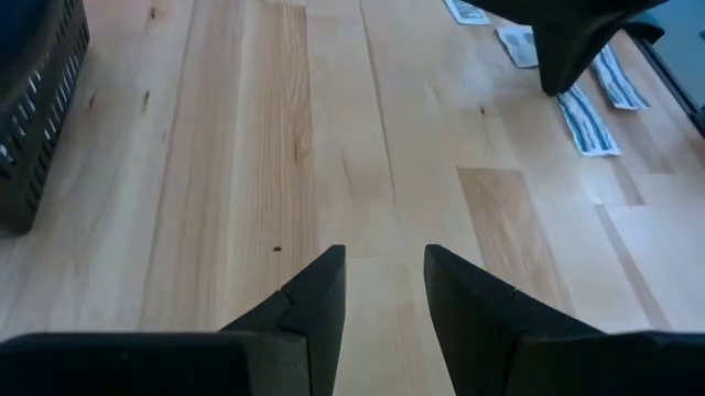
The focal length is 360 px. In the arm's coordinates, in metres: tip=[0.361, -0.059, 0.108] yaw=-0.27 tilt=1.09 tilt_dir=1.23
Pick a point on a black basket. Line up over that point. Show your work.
Black basket: at (35, 103)
Where the gripper would land: (358, 345)
Error right in the image ≈ -0.143 m
Error up in the image ≈ 0.069 m
Image right, in the arm's axes = (cos(yaw), sin(yaw)) = (cos(-0.27), sin(-0.27)) = (0.964, -0.267)
Image up, in the arm's axes = (-sin(yaw), cos(yaw)) = (0.267, 0.964)
Move = error right × image right + error up × image up = -0.143 × (0.964, -0.267) + 0.069 × (0.267, 0.964) = (-0.119, 0.105) m
Goal = tip + move = (0.361, -0.059) + (-0.119, 0.105) = (0.242, 0.046) m
Distance to move = √((-0.119)² + 0.105²) = 0.159 m
Lined up before moving (within 0.02 m)? 0.159 ≥ 0.02, so no
